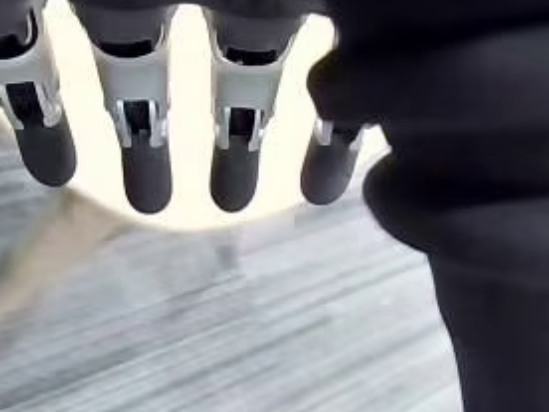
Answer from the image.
Let me know the depth of pixel (148, 287). Measure in cm.
From the viewpoint of this photo, pixel (148, 287) is 65 centimeters away.
Let me know the depth of pixel (305, 253). Measure in cm.
From the viewpoint of this photo, pixel (305, 253) is 78 centimeters away.
Let me know the depth of pixel (277, 365). Measure in cm.
From the viewpoint of this photo, pixel (277, 365) is 71 centimeters away.
Let me know the depth of pixel (366, 112). Measure in cm.
From the viewpoint of this photo, pixel (366, 112) is 7 centimeters away.
